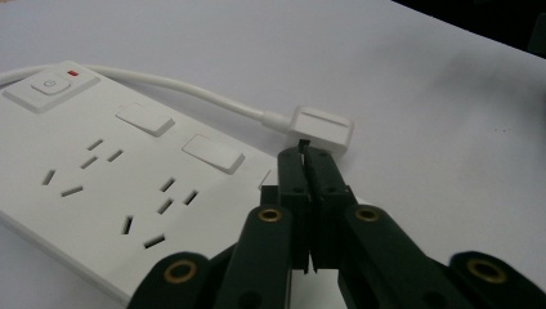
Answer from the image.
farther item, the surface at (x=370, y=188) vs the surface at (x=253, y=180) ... surface at (x=370, y=188)
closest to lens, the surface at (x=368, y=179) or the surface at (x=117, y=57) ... surface at (x=368, y=179)
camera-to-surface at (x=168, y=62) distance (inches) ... 9
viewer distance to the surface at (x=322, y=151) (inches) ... 4
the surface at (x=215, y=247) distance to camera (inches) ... 4
